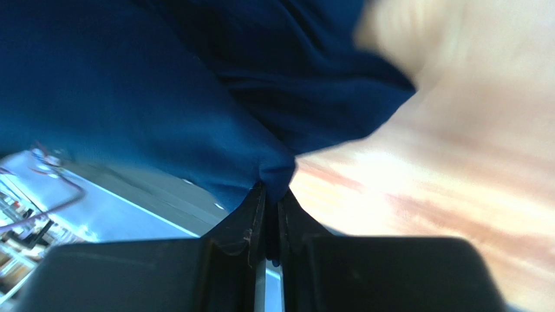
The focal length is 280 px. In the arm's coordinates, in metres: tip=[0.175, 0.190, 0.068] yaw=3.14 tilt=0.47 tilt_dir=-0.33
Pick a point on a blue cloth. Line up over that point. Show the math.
Blue cloth: at (199, 88)
Where the gripper would land: (301, 143)
Offset right in the image ~ -0.051 m
Offset up in the image ~ 0.039 m
Image right, in the arm's axes = (cos(yaw), sin(yaw)) = (cos(3.14), sin(3.14)) = (-1.000, 0.002)
Image up, in the arm's axes = (-sin(yaw), cos(yaw)) = (-0.002, -1.000)
Move = offset right * image right + offset up * image up = -0.051 * (-1.000, 0.002) + 0.039 * (-0.002, -1.000) = (0.051, -0.039) m
New position = tip + move = (0.175, 0.190) + (0.051, -0.039) = (0.226, 0.151) m
Length of the move = sqrt(0.051**2 + (-0.039)**2) = 0.064 m
Lined up already (within 0.02 m)? 0.064 >= 0.02, so no
